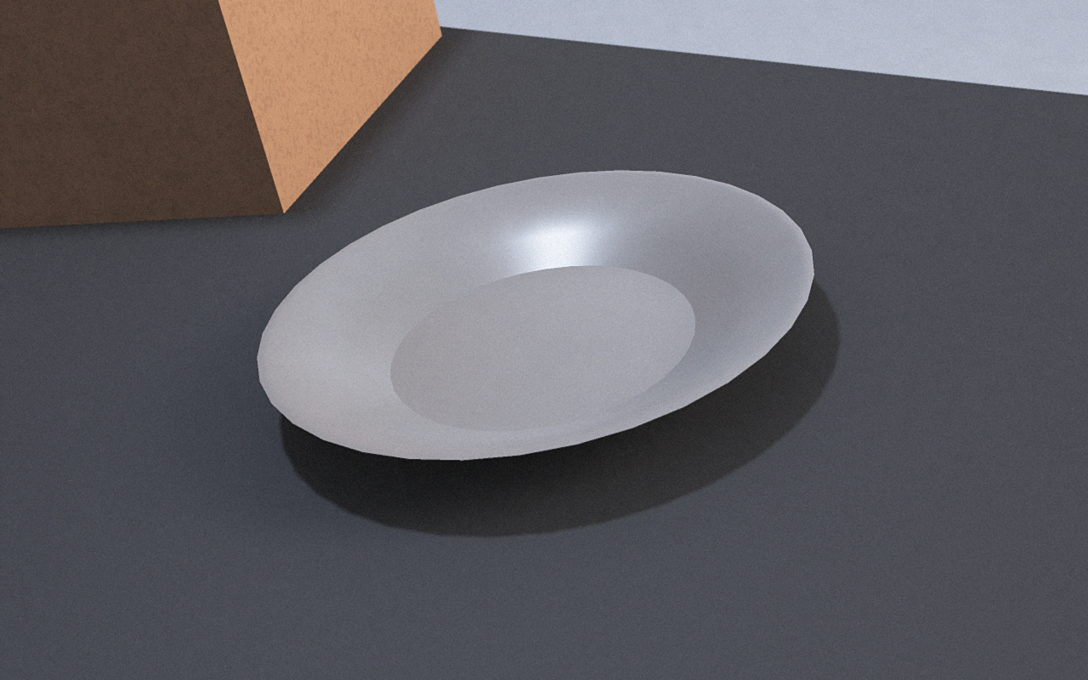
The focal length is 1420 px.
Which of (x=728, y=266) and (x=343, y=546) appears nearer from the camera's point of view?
(x=343, y=546)

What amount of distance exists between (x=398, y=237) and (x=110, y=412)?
4.38 inches

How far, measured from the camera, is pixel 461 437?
15.53 inches

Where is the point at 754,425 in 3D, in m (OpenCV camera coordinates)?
(0.057, 0.023, 0.388)

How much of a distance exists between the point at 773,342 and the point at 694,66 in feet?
0.91

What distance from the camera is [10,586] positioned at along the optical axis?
0.39m

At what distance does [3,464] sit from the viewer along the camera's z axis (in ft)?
1.46

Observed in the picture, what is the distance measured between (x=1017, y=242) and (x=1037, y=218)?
1.7 cm

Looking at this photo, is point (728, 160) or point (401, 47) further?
point (401, 47)

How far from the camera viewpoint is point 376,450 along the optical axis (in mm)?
373

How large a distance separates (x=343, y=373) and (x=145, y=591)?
3.62 inches

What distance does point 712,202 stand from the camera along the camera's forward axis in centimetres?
46.8

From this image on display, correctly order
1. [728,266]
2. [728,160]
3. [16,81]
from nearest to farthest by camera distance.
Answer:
[728,266], [728,160], [16,81]

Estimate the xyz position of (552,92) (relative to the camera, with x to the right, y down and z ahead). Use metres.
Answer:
(0.004, -0.111, 0.636)

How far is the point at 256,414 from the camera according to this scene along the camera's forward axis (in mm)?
443

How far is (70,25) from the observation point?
55.3 cm

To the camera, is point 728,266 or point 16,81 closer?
point 728,266

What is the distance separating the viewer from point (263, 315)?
1.639 ft

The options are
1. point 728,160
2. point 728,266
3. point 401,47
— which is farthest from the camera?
point 401,47

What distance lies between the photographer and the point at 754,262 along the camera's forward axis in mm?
436

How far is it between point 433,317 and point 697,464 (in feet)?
0.41

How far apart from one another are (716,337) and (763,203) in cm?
6.2

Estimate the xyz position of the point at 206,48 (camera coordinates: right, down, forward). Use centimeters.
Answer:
(-12.9, -11.1, 54.3)
